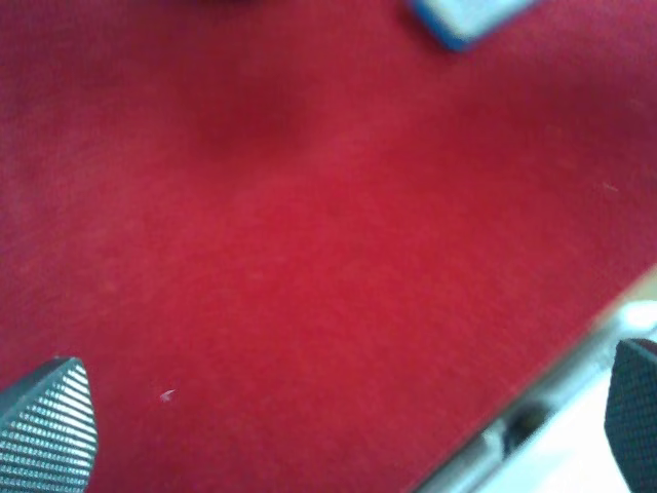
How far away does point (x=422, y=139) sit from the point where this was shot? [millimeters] 414 millimetres.
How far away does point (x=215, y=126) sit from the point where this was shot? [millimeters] 404 millimetres.
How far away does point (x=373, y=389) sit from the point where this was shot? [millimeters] 364 millimetres.
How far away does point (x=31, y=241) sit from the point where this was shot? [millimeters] 371 millimetres.
